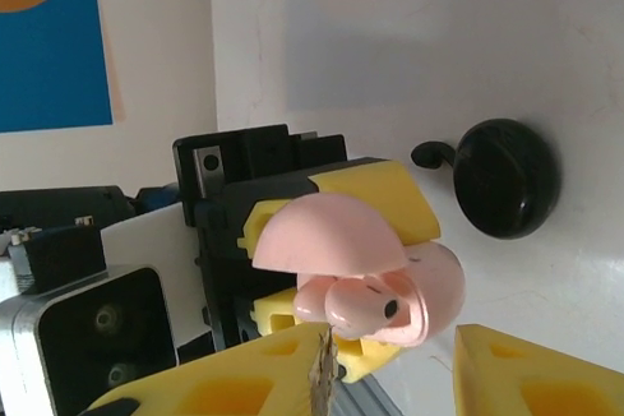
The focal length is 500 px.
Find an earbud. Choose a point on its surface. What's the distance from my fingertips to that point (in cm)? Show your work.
Where the fingertips would meet: pixel (393, 345), depth ≈ 9.4 cm
Earbud: pixel (359, 305), depth ≈ 11.4 cm
Forward = object depth − fingertip depth = 11.4 − 9.4 = 2.0 cm
Right of the fingertips ≈ -0.8 cm
Down from the fingertips ≈ -0.2 cm
Total distance = √(forward² + right² + down²) = √(2.0² + (-0.8)² + (-0.2)²) = 2.2 cm
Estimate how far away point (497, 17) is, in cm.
21.2
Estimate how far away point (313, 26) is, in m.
0.38
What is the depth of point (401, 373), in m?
0.33
